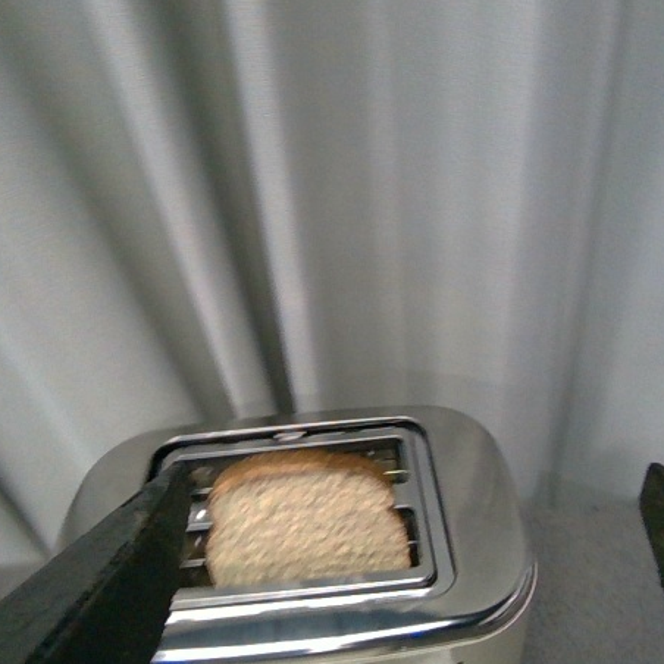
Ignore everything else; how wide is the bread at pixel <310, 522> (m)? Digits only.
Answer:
0.100
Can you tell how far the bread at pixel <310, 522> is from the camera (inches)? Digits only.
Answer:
12.3
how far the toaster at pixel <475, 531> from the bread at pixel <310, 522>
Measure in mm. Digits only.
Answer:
87
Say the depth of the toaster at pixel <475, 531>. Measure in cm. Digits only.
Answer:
30.5
